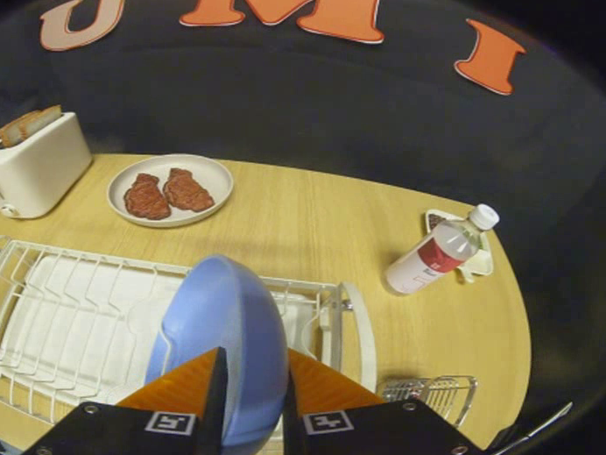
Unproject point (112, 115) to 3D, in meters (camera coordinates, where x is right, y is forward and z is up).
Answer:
(-0.376, 0.460, 0.286)

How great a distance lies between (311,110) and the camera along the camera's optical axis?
523 mm

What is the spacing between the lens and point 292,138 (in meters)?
0.561

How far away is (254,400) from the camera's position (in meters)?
0.083

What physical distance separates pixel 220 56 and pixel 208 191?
29.7 cm

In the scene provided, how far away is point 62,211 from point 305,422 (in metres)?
0.472

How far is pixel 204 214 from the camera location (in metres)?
0.377

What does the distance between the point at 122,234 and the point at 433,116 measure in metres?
0.644

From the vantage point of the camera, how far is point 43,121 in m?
0.272

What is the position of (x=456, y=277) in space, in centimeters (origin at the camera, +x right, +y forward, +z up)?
(28.1, 45.7, -9.2)

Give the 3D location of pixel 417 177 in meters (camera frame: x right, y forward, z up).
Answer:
(0.279, 0.647, 0.140)

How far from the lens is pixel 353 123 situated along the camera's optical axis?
551 mm

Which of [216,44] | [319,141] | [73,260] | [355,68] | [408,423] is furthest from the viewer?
[319,141]

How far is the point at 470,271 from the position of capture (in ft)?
1.493

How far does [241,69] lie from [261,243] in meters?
0.367

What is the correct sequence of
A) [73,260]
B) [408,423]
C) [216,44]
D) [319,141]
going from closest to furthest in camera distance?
1. [408,423]
2. [73,260]
3. [216,44]
4. [319,141]

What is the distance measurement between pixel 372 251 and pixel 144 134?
1.703 feet

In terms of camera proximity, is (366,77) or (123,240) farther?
(366,77)

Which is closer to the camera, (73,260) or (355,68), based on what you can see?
(73,260)

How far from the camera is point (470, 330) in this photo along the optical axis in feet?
1.282

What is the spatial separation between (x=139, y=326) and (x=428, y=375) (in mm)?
382

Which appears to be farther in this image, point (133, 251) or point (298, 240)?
point (298, 240)

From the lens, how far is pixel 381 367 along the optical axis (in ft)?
1.028
